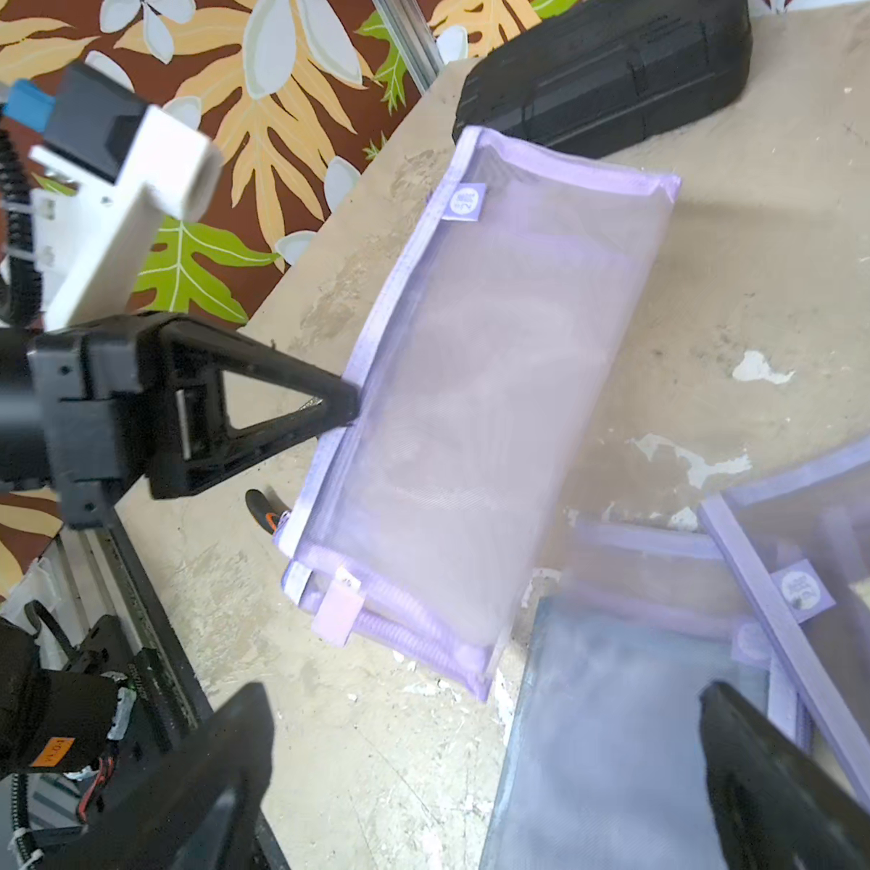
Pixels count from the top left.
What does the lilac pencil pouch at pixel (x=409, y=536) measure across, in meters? ~0.113 meters
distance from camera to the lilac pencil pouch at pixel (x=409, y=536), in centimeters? ~22.6 centimeters
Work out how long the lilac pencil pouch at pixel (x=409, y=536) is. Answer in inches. ~9.2 inches
